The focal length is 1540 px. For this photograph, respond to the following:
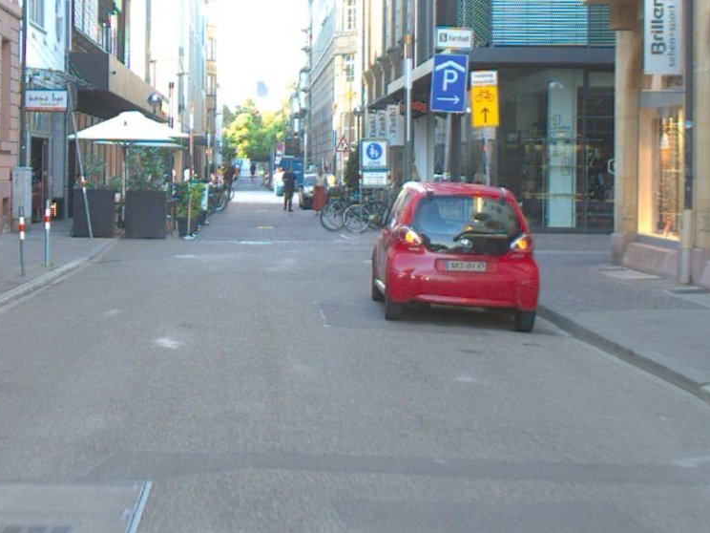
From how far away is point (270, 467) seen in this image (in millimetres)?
8413

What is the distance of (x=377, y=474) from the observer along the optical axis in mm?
8359

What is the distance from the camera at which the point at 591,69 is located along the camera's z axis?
122 feet

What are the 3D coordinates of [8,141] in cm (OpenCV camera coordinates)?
(-776, -265, 3388)

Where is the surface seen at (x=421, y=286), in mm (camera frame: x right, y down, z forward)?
(687, 193, 16353)

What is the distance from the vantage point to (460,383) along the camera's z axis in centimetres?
1210

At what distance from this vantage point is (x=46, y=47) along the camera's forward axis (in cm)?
3964

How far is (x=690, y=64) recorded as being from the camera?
20.8 meters

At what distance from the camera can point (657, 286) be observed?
68.8 feet

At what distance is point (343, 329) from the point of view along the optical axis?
1579 cm

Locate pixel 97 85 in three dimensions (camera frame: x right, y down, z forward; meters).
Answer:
(-7.41, -4.96, 43.76)

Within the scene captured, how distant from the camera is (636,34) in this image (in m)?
24.1
